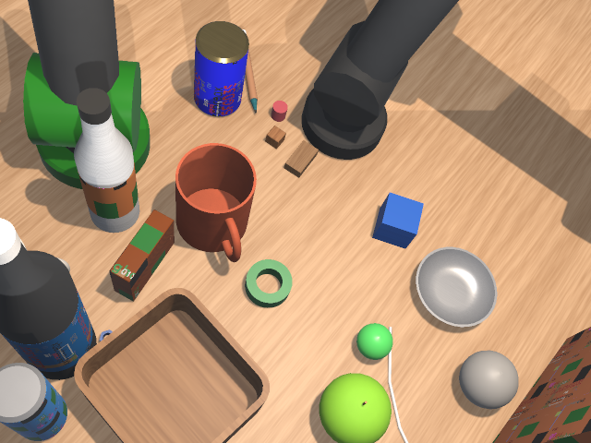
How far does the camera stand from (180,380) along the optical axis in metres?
0.732

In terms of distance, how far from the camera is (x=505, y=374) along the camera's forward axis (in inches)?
28.71

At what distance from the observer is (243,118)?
2.953 ft

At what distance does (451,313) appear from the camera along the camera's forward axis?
81.8 cm

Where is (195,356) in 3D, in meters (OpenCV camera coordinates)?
(-0.115, 0.155, 0.746)

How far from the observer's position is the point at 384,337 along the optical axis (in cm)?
75.1

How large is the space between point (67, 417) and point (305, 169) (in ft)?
1.379

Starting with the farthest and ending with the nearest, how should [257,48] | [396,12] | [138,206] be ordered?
[257,48] → [138,206] → [396,12]

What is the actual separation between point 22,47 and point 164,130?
9.14 inches

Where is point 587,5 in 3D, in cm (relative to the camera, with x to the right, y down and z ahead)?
(49.9, -36.8, 111.1)

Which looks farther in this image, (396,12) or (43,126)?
(43,126)

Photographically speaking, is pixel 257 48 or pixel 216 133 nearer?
pixel 216 133

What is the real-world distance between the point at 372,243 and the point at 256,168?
18.4 centimetres

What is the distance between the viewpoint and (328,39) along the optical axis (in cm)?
98.7

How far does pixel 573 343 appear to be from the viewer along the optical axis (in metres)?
0.789

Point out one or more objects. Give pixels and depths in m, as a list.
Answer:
- can [220, 67]: 0.796 m
- box [142, 255]: 0.721 m

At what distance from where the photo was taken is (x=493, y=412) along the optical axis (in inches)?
30.58

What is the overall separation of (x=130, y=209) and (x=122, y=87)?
0.143 m
